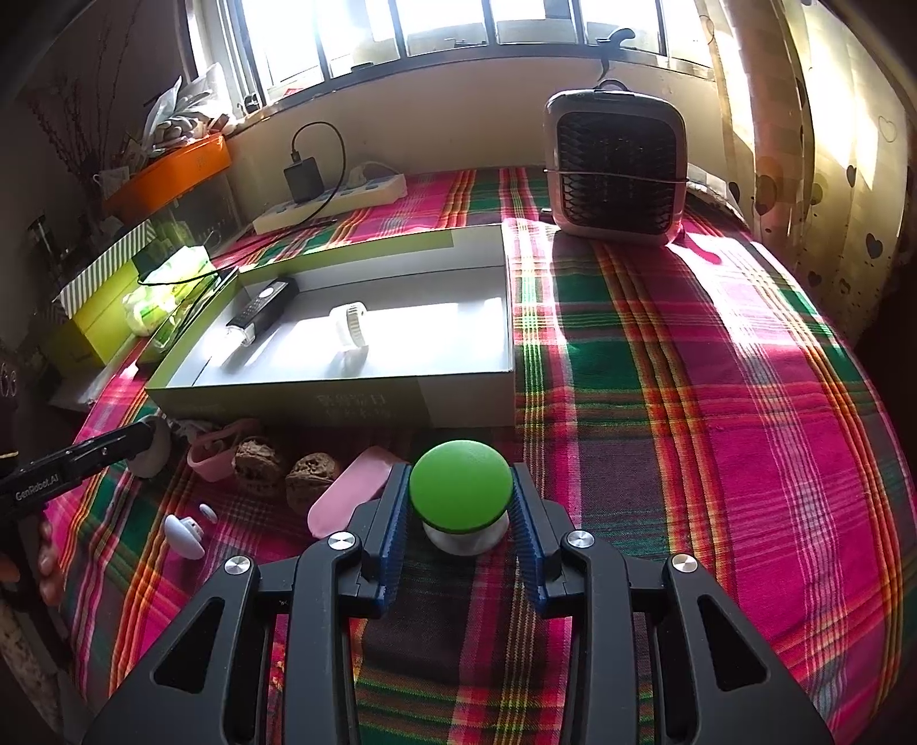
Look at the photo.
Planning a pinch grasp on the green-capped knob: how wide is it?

32 millimetres

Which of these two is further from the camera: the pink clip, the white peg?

the pink clip

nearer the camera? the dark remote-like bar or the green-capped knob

the green-capped knob

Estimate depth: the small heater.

215 millimetres

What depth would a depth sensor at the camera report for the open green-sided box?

154 millimetres

